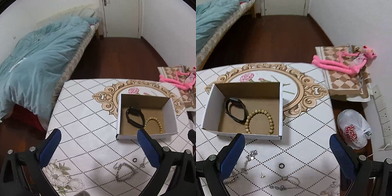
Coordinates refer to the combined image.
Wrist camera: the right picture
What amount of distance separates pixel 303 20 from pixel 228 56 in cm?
152.6

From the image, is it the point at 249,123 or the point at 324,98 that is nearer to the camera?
the point at 249,123

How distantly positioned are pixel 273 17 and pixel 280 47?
1158 millimetres

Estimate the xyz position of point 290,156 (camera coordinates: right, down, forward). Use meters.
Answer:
(-0.007, 0.137, 0.227)

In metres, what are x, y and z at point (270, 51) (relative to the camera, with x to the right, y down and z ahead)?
(-0.240, -0.502, 1.066)

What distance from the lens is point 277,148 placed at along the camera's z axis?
0.23m

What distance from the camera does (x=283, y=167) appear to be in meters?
0.21

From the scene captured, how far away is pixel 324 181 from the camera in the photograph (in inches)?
7.94

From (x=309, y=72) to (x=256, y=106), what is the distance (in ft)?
0.67

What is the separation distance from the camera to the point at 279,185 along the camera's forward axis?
0.616 ft

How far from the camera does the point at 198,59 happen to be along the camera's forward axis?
384 millimetres

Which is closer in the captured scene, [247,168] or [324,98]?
[247,168]

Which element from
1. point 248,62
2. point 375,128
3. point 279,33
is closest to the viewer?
point 375,128

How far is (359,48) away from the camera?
0.69 meters

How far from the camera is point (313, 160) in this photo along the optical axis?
0.747 feet

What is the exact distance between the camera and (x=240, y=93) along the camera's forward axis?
0.27 m

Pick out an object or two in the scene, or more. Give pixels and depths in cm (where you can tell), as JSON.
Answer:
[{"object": "box", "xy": [246, 136]}, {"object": "tabletop", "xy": [305, 134], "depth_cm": 25.8}, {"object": "black band", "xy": [236, 110]}, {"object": "bead bracelet", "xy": [259, 121]}, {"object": "loose ring", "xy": [281, 165]}]

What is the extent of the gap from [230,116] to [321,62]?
652 millimetres
